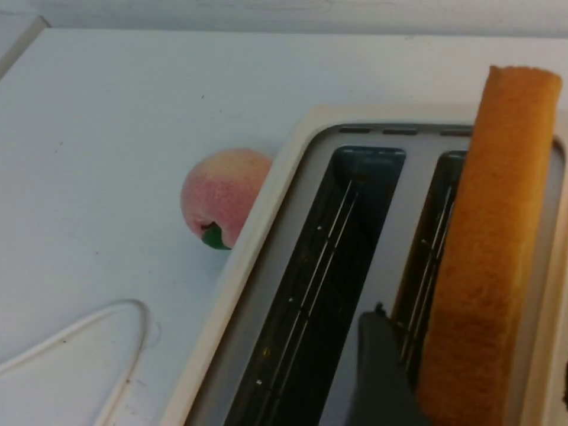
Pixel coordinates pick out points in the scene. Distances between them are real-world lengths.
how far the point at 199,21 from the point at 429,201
19.5in

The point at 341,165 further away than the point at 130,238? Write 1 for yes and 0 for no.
0

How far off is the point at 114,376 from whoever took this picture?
15.6in

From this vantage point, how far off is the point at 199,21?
23.8in

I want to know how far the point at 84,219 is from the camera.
20.2in

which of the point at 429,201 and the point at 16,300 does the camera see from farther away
the point at 16,300

